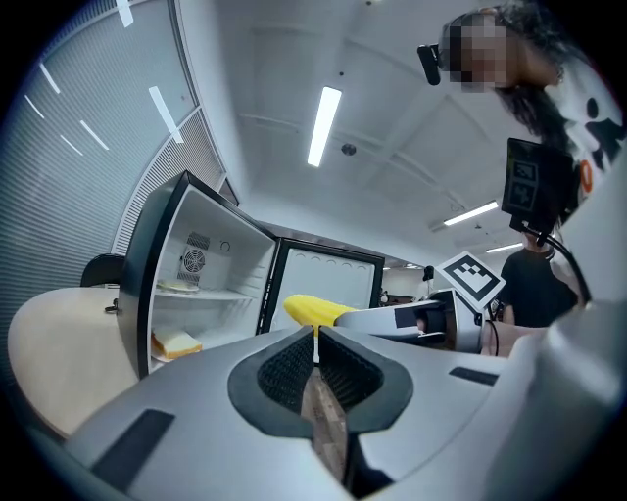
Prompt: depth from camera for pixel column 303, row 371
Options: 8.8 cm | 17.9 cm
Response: 8.8 cm

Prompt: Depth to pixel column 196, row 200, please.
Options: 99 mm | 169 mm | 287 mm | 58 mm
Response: 287 mm

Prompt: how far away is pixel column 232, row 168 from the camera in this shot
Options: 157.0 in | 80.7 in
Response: 80.7 in

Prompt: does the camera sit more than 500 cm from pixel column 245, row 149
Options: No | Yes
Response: No

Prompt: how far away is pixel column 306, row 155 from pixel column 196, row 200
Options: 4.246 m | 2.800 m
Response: 2.800 m

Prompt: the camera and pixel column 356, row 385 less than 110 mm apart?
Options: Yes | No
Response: Yes

